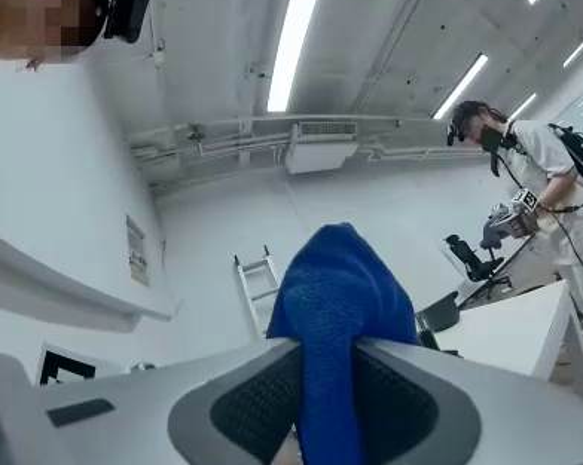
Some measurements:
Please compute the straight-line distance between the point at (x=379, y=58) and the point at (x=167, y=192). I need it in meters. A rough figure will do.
3.4
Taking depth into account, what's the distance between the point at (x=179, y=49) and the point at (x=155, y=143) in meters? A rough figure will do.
1.0
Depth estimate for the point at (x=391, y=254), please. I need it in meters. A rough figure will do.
3.2
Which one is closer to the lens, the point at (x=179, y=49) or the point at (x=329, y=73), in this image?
point at (x=179, y=49)
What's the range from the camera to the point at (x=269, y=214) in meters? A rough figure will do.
3.1
